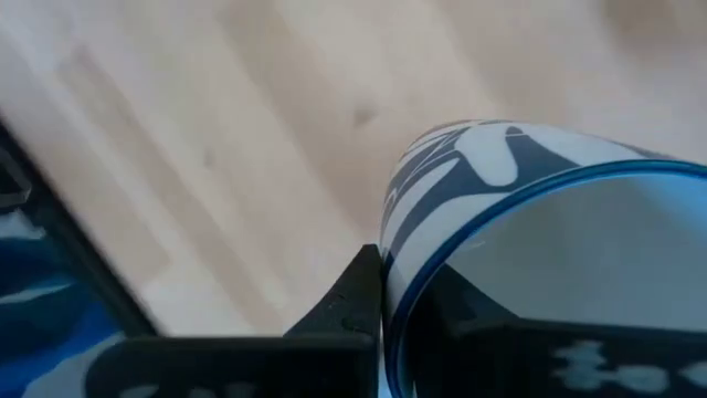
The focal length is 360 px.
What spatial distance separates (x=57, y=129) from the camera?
0.931 feet

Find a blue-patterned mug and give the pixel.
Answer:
(530, 221)

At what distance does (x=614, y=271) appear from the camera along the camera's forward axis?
0.397 ft

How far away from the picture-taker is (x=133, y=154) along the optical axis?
28.3 cm

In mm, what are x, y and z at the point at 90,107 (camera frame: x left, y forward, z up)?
(207, 280, 73)

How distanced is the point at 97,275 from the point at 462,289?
0.328 meters

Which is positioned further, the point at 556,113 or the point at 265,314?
the point at 265,314

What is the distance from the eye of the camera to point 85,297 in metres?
0.297

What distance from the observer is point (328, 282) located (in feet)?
0.954

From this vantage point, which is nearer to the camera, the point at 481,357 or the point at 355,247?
the point at 481,357

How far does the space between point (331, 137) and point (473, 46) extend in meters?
0.123

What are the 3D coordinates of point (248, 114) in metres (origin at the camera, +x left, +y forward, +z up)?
(0.080, 0.274, 0.066)

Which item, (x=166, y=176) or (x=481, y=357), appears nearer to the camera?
(x=481, y=357)

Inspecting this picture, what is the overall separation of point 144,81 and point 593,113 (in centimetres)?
34.0

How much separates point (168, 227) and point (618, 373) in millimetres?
310

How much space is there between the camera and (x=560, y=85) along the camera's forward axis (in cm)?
26.1

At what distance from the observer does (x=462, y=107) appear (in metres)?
0.266

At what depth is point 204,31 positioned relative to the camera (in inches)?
10.51
